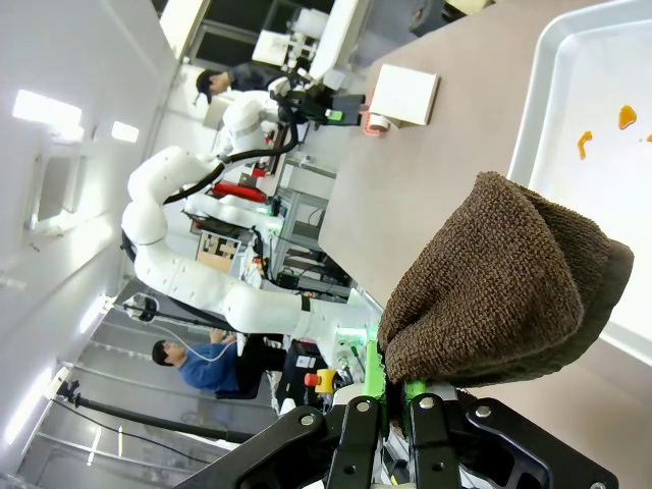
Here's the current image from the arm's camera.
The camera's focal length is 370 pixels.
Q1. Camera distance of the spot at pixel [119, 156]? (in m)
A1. Roughly 3.84m.

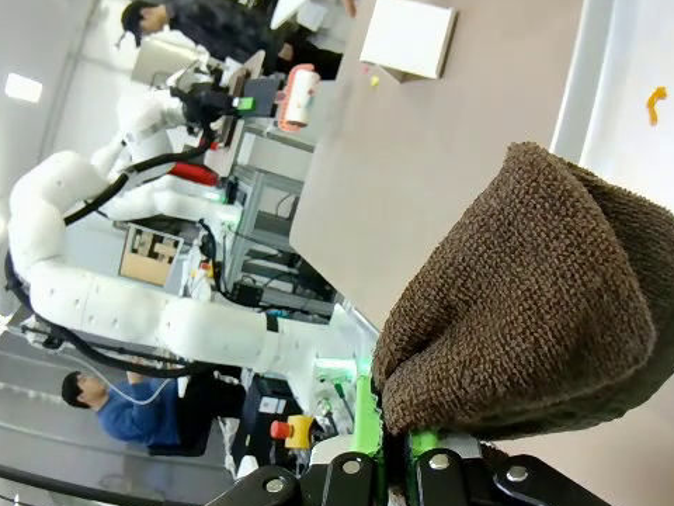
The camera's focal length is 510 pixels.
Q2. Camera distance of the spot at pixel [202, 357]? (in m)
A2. Roughly 0.85m.

